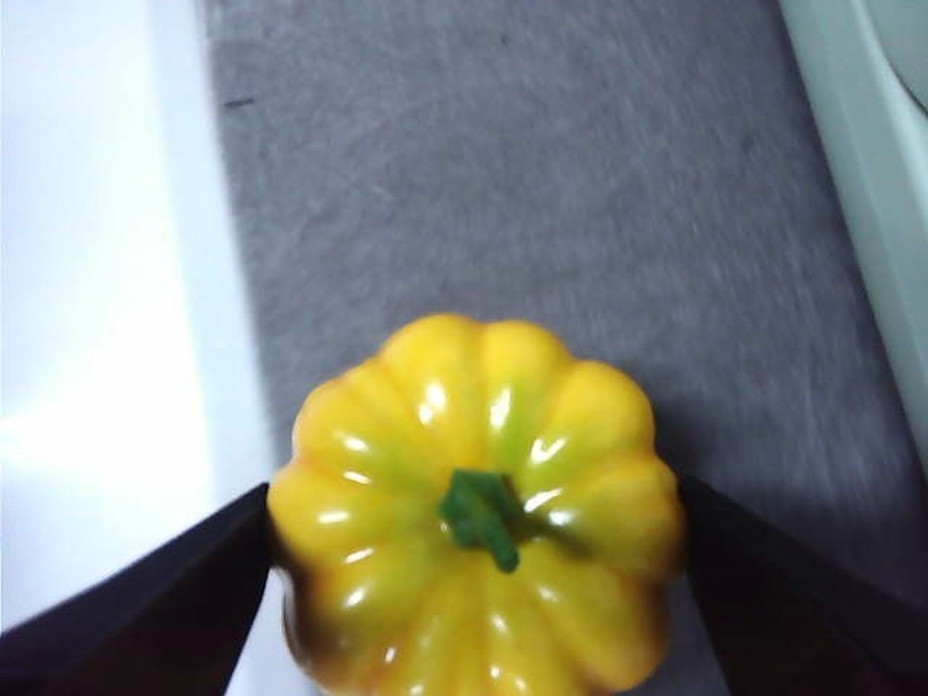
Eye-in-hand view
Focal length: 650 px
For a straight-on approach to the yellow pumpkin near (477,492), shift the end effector 0.1 centimetres to the left and 1.8 centimetres up.
